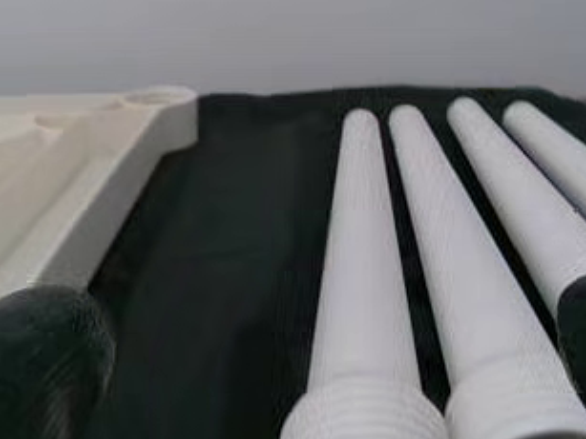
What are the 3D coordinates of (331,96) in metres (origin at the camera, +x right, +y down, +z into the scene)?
(0.029, -0.094, 0.591)

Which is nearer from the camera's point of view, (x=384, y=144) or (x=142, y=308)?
(x=142, y=308)

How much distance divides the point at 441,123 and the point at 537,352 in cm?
34.3

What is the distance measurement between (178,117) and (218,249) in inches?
6.76

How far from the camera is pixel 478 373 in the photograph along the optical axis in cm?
22.1

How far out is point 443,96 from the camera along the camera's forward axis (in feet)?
1.904

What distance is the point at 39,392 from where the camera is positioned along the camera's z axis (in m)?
0.074

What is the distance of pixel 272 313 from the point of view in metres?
0.324

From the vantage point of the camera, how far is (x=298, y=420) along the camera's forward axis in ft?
0.702

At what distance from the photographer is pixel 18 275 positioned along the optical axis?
318 millimetres

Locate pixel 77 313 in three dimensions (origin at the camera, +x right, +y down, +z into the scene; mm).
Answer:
(-24, 11, 86)

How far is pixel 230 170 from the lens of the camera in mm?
485

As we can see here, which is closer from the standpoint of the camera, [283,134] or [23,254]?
[23,254]

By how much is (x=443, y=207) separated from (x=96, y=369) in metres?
0.289

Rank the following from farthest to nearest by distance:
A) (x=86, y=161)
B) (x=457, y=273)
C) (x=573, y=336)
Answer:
(x=86, y=161) → (x=457, y=273) → (x=573, y=336)

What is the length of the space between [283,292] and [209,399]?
3.23 inches

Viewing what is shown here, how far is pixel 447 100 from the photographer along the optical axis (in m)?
0.579

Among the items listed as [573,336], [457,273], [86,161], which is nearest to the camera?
[573,336]

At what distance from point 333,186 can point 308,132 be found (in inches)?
4.17

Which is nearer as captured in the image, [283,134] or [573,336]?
[573,336]

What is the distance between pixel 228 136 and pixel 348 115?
0.289 ft

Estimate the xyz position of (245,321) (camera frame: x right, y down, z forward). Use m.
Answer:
(-0.020, 0.042, 0.317)

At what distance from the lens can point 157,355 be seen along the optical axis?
0.293 meters
